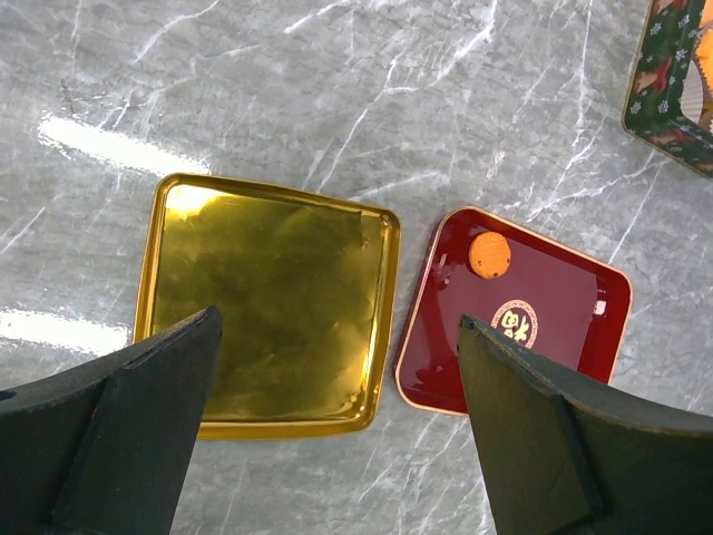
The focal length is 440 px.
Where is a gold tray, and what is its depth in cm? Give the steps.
Position in the image: (295, 266)
Endpoints: (138, 298), (389, 330)
Size in pixels = √((389 − 138)² + (330 − 298)²) = 253 px
Physical size ≈ 18.2 cm
Distance from the camera = focal length × physical size ÷ size in pixels = 440 × 18.2 ÷ 253 = 31.7 cm
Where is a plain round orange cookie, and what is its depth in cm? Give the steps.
Position in the image: (488, 255)
Endpoints: (490, 232), (490, 278)
Size in pixels = 278 − 232 = 46 px
Physical size ≈ 3.9 cm
Distance from the camera = focal length × physical size ÷ size in pixels = 440 × 3.9 ÷ 46 = 37.3 cm
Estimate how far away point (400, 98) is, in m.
0.342
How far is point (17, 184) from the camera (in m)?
0.255
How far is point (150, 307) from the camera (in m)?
0.284
